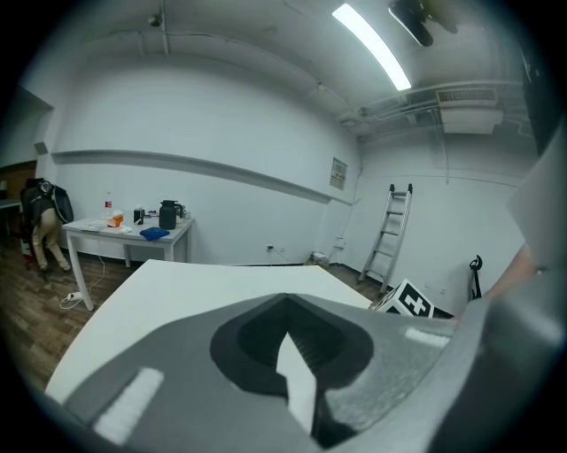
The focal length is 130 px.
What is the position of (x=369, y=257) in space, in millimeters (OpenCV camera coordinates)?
(1513, 551, 2107)

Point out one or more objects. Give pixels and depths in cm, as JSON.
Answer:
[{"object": "ladder", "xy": [389, 232], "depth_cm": 189.6}]

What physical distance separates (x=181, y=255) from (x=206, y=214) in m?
0.63

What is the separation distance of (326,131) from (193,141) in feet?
6.87

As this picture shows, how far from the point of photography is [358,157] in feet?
8.24

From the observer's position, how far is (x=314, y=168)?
6.787 ft

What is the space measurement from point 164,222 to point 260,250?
1354mm

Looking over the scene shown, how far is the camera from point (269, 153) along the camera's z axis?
1.70 metres

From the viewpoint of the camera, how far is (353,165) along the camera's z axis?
2.46 metres

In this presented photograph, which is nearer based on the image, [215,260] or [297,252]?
[215,260]

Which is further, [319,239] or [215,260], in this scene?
[319,239]

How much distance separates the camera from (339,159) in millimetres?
2279

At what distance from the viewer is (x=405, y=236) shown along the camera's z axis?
5.640 feet

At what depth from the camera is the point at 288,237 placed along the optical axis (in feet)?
7.10

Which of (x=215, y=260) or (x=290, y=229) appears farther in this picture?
(x=290, y=229)

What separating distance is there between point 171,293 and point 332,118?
308.5 cm

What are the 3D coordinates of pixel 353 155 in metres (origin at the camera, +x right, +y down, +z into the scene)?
(1.430, -1.484, 2.423)

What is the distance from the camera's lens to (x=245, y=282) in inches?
18.63
